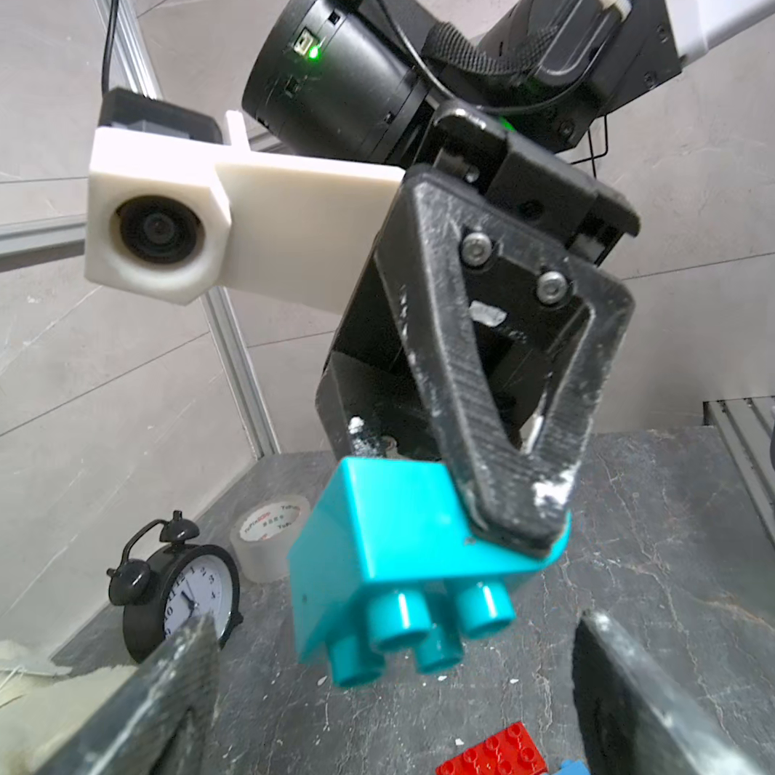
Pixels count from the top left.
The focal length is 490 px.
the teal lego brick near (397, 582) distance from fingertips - 3.5 centimetres
